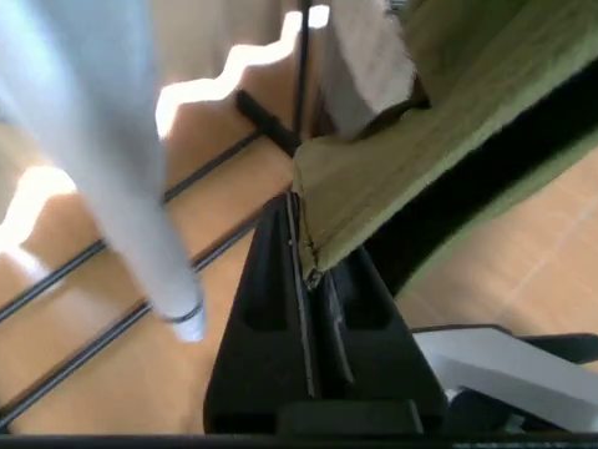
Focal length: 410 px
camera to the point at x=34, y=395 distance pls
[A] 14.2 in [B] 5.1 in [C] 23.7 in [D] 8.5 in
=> C
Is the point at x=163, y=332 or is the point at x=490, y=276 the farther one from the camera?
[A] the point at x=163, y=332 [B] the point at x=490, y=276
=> B
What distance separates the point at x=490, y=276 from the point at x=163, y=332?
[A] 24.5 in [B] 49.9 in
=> A
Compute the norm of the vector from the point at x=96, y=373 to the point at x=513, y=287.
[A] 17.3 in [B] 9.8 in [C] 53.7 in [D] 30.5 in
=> D
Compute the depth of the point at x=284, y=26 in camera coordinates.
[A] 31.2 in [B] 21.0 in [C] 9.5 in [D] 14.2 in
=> A
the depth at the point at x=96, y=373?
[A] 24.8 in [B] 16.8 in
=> A
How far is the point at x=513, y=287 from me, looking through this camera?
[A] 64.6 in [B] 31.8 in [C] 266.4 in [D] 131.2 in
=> B
